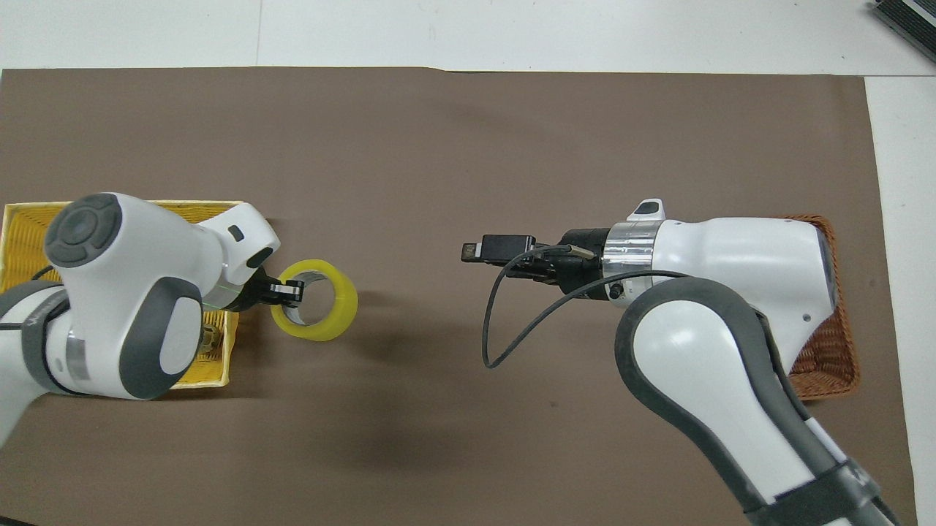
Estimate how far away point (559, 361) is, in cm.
85.8
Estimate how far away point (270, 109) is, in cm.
92.1
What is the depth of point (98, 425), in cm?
82.5
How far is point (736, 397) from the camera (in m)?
0.32
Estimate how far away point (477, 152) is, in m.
0.91
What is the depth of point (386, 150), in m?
0.91
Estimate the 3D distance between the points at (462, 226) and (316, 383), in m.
0.37
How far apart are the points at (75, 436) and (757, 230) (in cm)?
102.5
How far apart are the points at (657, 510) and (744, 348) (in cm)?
63.0
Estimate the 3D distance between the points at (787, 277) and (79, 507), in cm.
104.9
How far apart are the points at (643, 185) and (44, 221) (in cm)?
103.6
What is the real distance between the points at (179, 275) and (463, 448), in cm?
54.5
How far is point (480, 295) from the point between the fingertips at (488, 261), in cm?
26.7
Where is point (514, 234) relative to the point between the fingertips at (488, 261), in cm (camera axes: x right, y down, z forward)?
5.7, -5.0, 26.8
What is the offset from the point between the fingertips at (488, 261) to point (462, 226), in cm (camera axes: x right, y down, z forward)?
-3.6, -6.5, 27.1
